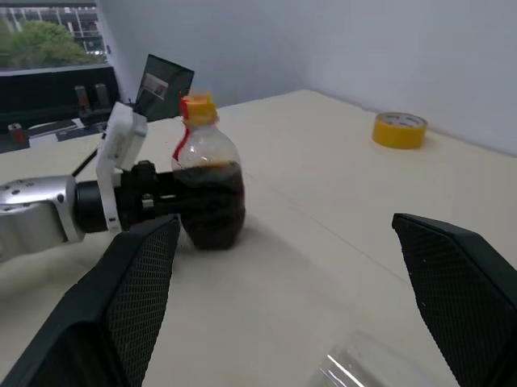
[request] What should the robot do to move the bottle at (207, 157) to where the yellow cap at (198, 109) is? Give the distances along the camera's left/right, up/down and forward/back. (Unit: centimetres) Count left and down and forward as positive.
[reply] 0.7, -4.3, -0.7
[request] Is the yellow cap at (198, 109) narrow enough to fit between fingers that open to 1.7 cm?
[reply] no
